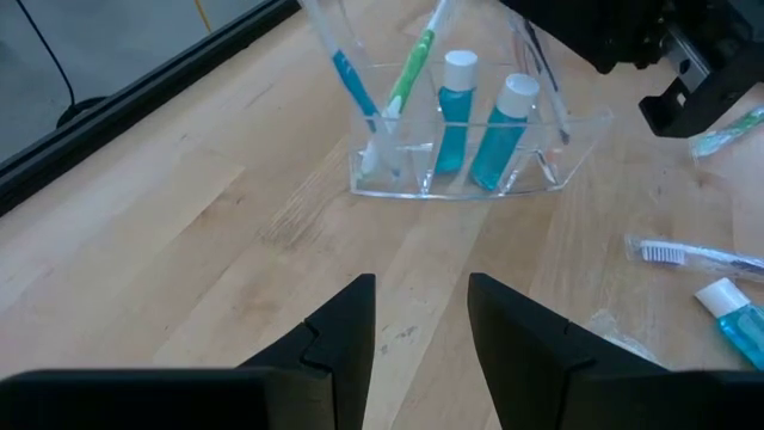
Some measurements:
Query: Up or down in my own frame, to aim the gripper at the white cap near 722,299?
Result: Down.
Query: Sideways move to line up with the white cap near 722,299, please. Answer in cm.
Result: Right: 21.9 cm.
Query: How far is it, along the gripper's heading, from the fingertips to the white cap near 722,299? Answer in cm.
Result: ~13.0 cm.
